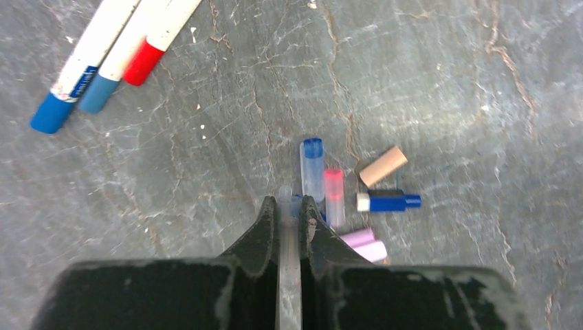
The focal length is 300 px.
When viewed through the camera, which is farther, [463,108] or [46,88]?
[46,88]

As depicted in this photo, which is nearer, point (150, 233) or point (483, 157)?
point (483, 157)

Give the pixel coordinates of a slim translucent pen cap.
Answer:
(285, 194)

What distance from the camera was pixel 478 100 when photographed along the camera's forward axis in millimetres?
179

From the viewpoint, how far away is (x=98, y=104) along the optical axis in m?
0.198

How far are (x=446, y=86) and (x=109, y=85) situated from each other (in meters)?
0.212

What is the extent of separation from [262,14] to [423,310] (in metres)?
0.181

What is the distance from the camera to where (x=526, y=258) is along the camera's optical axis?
0.211 m

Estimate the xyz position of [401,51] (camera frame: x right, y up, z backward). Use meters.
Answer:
(0.062, 0.067, -0.174)

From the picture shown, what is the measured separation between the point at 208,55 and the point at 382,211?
15.0cm

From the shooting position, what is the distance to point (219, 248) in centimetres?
23.5

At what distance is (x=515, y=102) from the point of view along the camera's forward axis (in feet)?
0.581

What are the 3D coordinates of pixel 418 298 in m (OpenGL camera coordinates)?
(0.013, -0.014, -0.032)

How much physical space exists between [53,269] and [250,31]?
26.9 centimetres

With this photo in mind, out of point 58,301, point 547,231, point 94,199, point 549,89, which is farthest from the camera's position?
point 94,199

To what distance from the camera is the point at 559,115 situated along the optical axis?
0.580 feet

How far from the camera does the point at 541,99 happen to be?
175 mm

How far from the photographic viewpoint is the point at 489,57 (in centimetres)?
17.0
